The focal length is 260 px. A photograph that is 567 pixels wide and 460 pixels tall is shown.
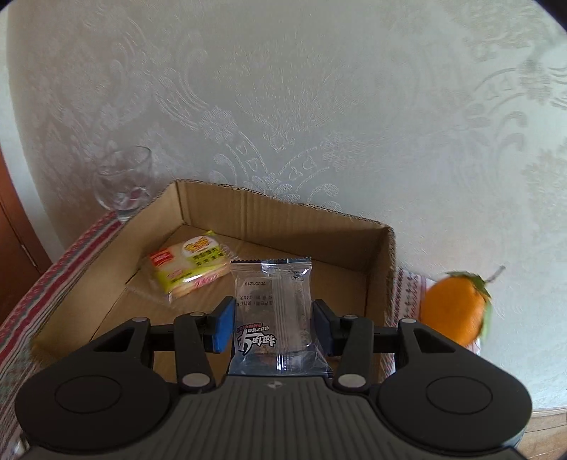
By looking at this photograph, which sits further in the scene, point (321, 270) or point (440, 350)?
point (321, 270)

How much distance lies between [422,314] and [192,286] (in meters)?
0.25

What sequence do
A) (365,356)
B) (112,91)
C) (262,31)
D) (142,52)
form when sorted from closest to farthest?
1. (365,356)
2. (262,31)
3. (142,52)
4. (112,91)

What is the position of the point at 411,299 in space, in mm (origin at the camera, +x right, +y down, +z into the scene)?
(167, 70, 289)

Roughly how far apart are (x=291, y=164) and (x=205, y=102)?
0.13 m

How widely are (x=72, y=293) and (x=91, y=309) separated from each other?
0.03m

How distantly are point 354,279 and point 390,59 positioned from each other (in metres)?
0.23

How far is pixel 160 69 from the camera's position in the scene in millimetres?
256

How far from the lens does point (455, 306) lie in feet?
0.69

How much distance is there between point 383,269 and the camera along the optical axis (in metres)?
0.23

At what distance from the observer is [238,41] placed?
0.698 ft

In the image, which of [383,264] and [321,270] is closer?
[383,264]

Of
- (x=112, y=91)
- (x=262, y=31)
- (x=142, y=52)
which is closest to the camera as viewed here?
(x=262, y=31)

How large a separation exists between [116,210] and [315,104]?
0.32m

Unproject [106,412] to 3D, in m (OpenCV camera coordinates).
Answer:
(-0.036, 0.036, 0.039)

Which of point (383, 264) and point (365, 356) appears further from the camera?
point (383, 264)

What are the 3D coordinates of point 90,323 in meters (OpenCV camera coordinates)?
(-0.180, 0.079, 0.203)

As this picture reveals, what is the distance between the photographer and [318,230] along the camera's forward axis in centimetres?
28.1

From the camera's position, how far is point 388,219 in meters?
0.29

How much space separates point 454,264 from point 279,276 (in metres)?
0.28

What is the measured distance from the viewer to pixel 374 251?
27.4 cm

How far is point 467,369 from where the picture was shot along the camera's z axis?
1.99 inches

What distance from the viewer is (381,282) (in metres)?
0.23
